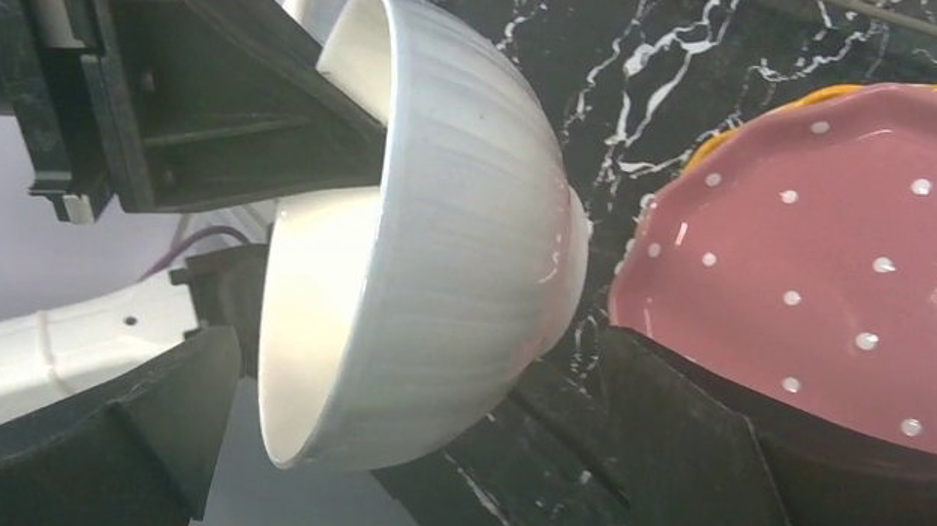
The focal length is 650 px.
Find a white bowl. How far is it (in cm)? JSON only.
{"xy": [427, 266], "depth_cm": 11.4}
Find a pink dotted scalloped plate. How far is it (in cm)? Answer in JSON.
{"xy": [844, 265], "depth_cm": 26.4}
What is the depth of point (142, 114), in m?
0.177
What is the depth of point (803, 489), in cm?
7.0
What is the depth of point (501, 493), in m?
0.420
